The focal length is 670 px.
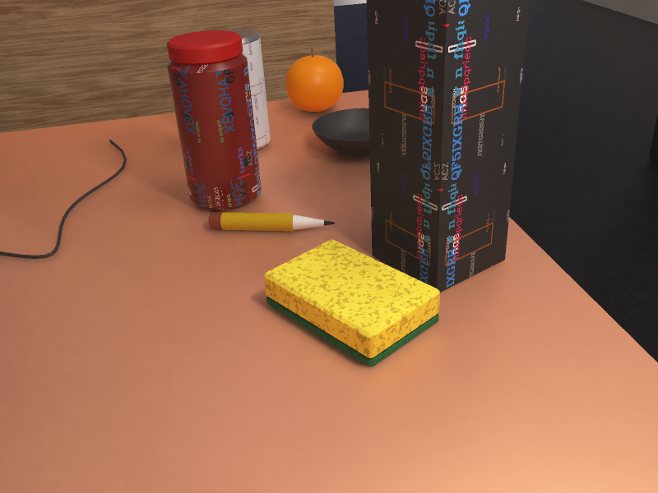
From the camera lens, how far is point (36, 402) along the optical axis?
0.40 meters

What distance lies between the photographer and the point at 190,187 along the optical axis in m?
0.60

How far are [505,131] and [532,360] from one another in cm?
15.3

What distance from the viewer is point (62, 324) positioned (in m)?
0.47

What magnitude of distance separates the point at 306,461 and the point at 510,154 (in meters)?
0.25

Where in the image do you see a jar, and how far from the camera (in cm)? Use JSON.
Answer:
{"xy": [215, 118], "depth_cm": 55.8}

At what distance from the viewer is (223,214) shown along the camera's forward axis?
22.37 inches

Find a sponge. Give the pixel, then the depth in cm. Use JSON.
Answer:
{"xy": [353, 301], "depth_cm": 42.7}

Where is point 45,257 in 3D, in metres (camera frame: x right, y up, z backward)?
(-0.233, -0.009, -0.547)

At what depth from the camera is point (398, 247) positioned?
49.1cm

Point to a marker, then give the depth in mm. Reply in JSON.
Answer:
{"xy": [262, 221], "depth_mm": 560}

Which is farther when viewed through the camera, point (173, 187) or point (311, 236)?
point (173, 187)

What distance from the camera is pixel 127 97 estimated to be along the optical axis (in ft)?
3.77

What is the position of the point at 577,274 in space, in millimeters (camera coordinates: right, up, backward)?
(638, -71, -1706)

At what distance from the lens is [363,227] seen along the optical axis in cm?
56.7

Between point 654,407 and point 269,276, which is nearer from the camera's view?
point 654,407

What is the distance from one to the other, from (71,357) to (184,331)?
0.07m

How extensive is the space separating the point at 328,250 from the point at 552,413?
19.2 centimetres

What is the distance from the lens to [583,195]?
2087mm

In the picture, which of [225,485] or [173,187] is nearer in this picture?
[225,485]
